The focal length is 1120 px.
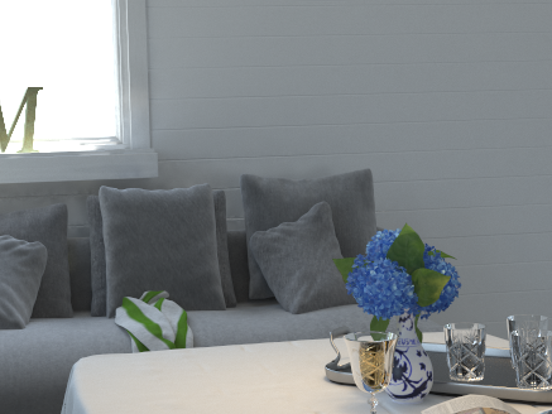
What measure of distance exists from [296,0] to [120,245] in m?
1.60

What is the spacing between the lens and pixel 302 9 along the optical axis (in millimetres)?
5514

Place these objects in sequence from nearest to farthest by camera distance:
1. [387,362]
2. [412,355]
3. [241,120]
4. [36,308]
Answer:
[387,362], [412,355], [36,308], [241,120]

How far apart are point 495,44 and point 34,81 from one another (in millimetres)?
2338

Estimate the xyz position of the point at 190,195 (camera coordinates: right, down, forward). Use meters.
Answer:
(-0.38, -0.05, 4.89)

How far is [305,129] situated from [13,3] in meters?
1.54

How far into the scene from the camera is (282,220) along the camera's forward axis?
5.03 meters

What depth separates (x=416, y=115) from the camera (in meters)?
5.68

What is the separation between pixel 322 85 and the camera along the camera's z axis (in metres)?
5.56

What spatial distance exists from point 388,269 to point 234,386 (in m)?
0.50

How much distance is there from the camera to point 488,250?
5.81 m

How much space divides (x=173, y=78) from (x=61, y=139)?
24.2 inches

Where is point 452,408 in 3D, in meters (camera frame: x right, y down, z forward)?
(0.33, 0.38, 2.13)

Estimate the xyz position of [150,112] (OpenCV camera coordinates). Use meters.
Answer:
(-0.60, -0.46, 5.38)

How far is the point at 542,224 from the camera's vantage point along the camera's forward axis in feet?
19.2

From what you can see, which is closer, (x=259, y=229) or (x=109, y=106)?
(x=259, y=229)

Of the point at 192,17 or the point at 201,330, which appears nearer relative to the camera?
the point at 201,330

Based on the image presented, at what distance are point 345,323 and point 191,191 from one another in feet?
3.12

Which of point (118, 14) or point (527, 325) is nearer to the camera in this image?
point (527, 325)

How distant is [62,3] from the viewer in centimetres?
532

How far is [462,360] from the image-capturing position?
2488 mm

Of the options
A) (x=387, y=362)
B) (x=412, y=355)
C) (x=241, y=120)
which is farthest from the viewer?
(x=241, y=120)

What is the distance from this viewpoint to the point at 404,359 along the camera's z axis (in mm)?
2334
